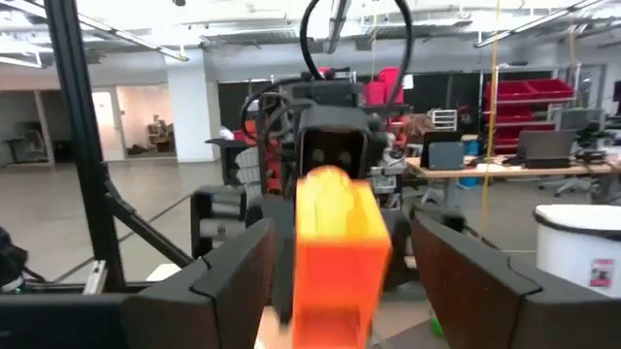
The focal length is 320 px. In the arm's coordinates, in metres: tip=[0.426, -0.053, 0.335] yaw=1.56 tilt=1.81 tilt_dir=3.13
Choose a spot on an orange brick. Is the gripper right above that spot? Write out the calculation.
Orange brick: pixel (334, 257)
Going straight down, the gripper lands at: (342, 240)
Offset right in the picture ≈ -0.003 m
Offset up in the picture ≈ -0.001 m
Picture right, in the arm's axes = (cos(yaw), sin(yaw)) = (cos(1.56), sin(1.56)) = (0.011, 1.000)
Picture up, in the arm's axes = (-sin(yaw), cos(yaw)) = (-1.000, 0.011)
Move = offset right × picture right + offset up × picture up = -0.003 × (0.011, 1.000) + (-0.001) × (-1.000, 0.011) = (0.001, -0.003) m
New position = tip + move = (0.426, -0.053) + (0.001, -0.003) = (0.427, -0.056) m
Distance to move = √(0.001² + (-0.003)²) = 0.003 m
Lined up (within 0.02 m)? 0.003 < 0.02, so yes
